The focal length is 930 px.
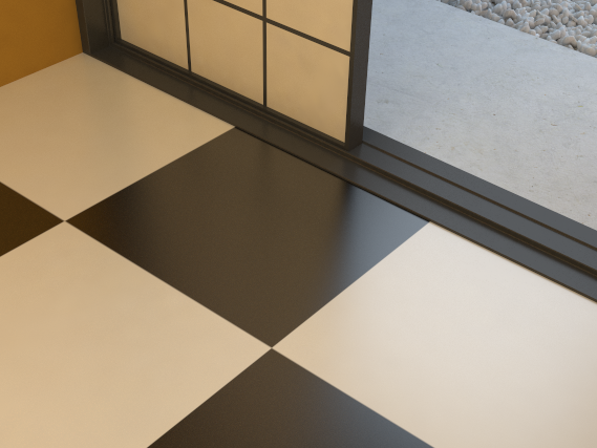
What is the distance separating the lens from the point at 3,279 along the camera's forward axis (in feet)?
6.88

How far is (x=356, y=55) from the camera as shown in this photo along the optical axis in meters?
2.35

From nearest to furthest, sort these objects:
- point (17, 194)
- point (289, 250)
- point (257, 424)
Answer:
point (257, 424)
point (289, 250)
point (17, 194)

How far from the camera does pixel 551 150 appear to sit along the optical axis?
9.28ft

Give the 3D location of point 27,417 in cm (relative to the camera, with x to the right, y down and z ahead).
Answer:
(-51, 37, 178)

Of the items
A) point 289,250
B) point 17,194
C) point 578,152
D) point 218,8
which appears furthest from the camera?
point 578,152

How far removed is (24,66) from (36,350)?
1183 millimetres

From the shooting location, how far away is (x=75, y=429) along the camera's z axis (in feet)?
5.75

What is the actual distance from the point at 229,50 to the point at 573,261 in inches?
45.1

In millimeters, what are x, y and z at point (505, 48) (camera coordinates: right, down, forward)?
(751, -634, 3374)

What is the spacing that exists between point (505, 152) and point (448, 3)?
1178 mm

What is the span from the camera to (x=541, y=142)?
2868 mm

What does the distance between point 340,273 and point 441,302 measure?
244 mm

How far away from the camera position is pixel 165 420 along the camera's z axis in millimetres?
1775

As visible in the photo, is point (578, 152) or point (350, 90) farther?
point (578, 152)

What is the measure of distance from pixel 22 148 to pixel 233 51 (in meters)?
0.63

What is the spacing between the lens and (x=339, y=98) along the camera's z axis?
2.47 m

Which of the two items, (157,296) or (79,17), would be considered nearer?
(157,296)

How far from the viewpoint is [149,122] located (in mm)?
2646

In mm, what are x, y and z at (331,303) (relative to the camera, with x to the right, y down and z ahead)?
(73, 178, 2050)

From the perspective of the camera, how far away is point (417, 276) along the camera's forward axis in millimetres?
2131

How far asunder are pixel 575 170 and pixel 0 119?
1657 millimetres

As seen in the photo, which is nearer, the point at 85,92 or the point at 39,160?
the point at 39,160
